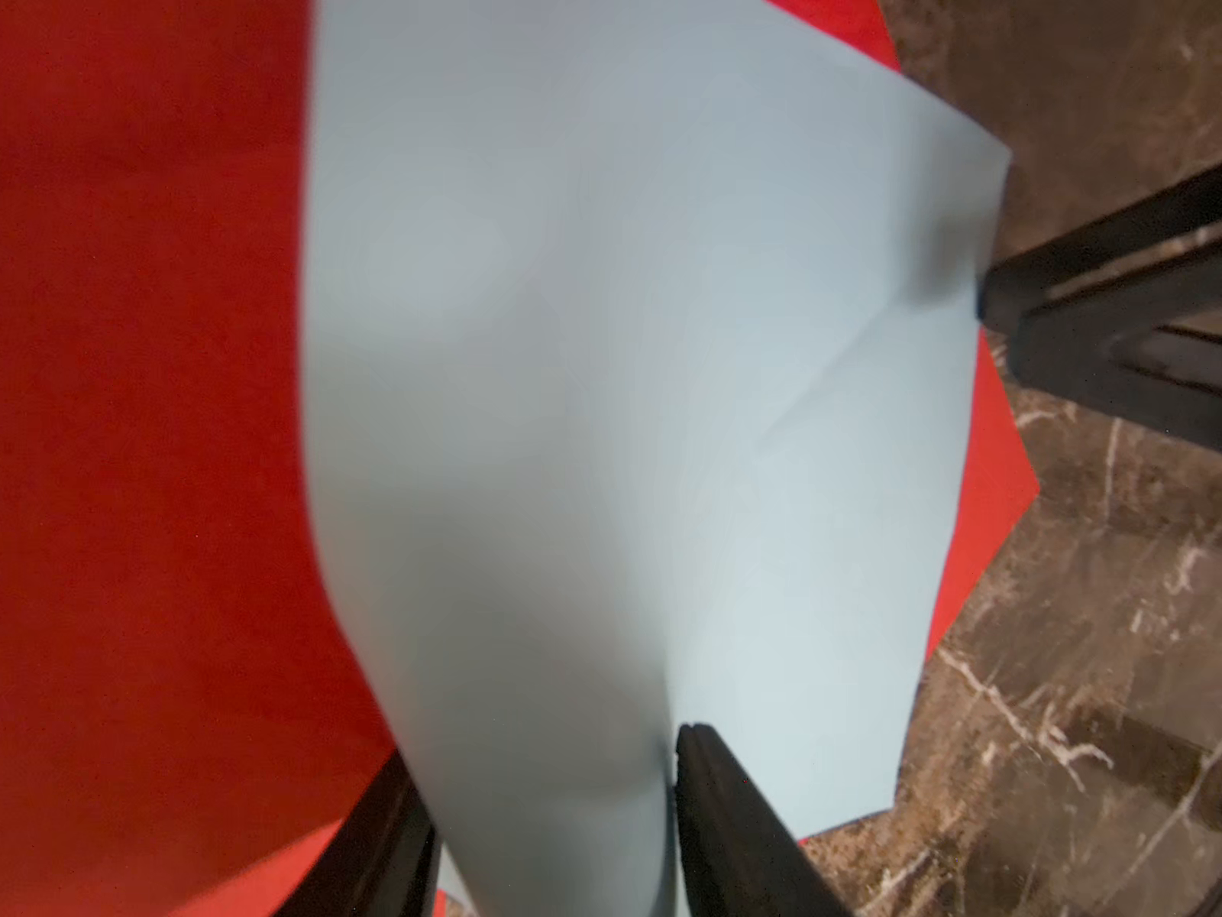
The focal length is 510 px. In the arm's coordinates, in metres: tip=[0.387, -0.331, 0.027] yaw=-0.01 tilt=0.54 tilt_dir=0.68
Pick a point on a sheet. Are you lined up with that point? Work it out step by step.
Sheet: pixel (761, 396)
Where the gripper would land: (536, 712)
Error right in the image ≈ 0.047 m
Error up in the image ≈ 0.060 m
Image right, in the arm's axes = (cos(yaw), sin(yaw)) = (cos(-0.01), sin(-0.01)) = (1.000, -0.010)
Image up, in the arm's axes = (-sin(yaw), cos(yaw)) = (0.010, 1.000)
Move = error right × image right + error up × image up = 0.047 × (1.000, -0.010) + 0.060 × (0.010, 1.000) = (0.048, 0.060) m
New position = tip + move = (0.387, -0.331) + (0.048, 0.060) = (0.435, -0.271) m
Distance to move = √(0.048² + 0.060²) = 0.077 m
Lined up (within 0.02 m)? 0.077 ≥ 0.02, so no
